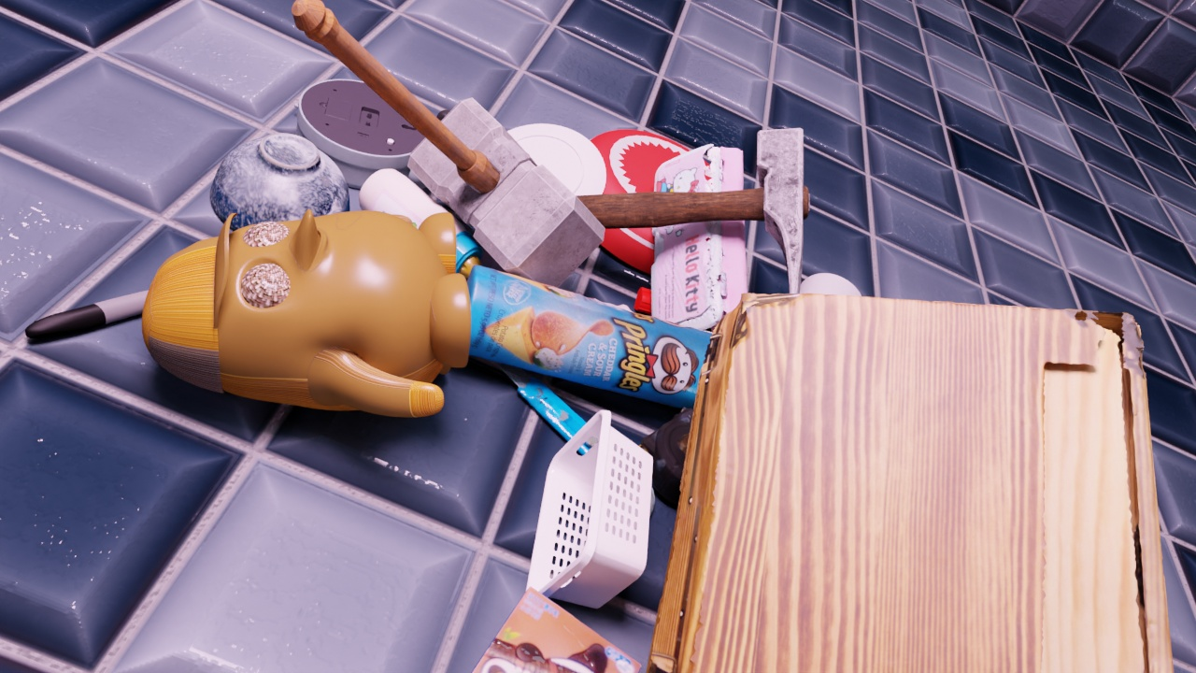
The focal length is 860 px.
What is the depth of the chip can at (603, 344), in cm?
71.2
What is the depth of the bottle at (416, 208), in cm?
75.2
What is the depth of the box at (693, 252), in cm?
81.9
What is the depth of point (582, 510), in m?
0.569
